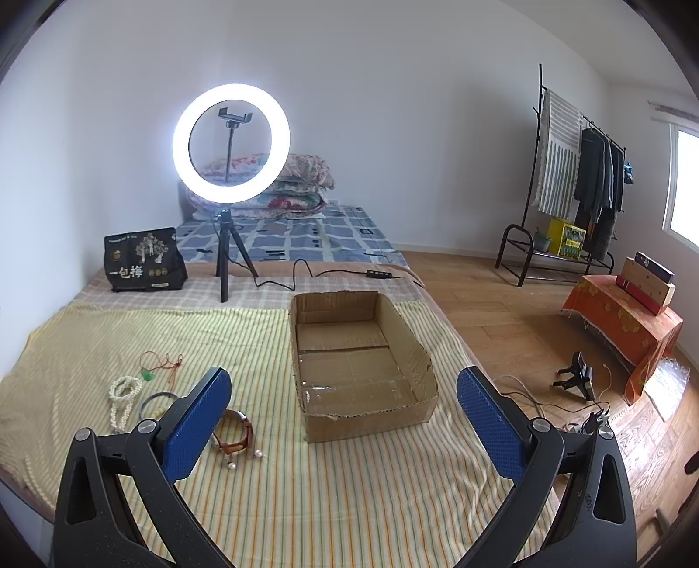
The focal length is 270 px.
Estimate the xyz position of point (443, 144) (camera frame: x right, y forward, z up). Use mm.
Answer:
(690, 1583, 1017)

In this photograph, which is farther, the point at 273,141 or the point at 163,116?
the point at 163,116

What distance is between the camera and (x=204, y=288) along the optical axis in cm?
59.1

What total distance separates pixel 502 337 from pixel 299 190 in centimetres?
117.3

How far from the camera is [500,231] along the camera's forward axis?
192.4 cm

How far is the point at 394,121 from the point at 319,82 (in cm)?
55.8

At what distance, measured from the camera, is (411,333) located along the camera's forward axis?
1.288 feet

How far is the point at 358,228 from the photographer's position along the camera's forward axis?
1248 mm

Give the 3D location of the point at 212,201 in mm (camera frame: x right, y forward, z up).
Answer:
(-284, 510, 193)

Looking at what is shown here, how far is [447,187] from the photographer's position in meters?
1.741

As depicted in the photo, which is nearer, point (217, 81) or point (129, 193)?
point (129, 193)

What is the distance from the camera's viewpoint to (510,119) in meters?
1.461

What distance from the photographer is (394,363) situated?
1.357ft

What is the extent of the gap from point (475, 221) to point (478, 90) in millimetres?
1048

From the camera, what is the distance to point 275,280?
65.5 centimetres

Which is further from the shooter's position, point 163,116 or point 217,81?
point 217,81

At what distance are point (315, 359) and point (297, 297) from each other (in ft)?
0.390
